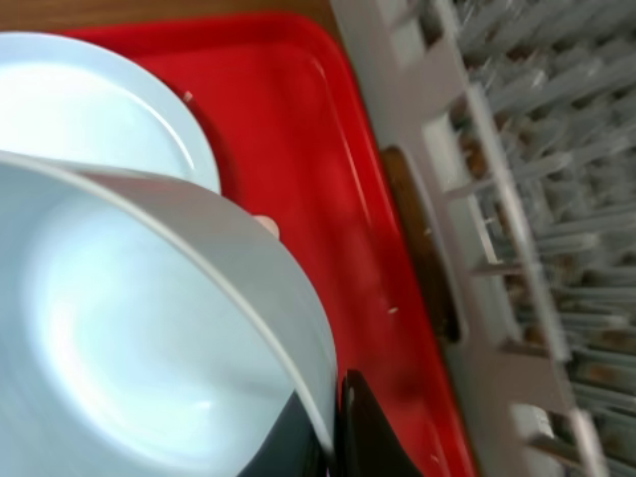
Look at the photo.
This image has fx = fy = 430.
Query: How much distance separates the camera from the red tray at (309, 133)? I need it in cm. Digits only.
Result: 30.5
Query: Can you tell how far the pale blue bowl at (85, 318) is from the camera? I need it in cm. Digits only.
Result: 14.3
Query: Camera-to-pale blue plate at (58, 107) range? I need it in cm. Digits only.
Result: 25.0
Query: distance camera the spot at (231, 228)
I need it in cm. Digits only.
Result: 9.9
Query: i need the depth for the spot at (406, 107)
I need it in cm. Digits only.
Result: 27.9
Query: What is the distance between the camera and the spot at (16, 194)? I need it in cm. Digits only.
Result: 11.4
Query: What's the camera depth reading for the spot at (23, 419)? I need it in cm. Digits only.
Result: 13.5
